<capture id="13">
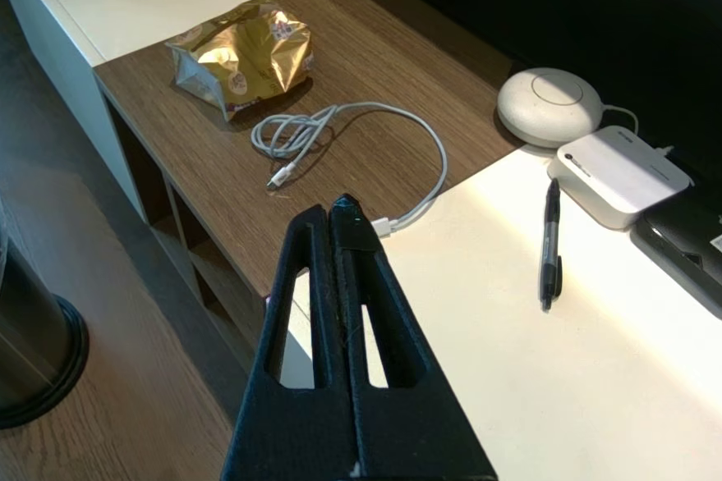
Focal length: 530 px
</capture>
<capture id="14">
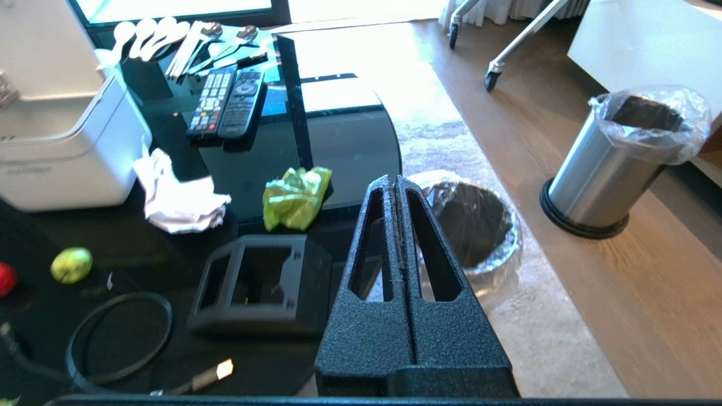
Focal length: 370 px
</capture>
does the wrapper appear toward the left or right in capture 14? Right.
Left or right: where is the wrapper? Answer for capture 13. Left.
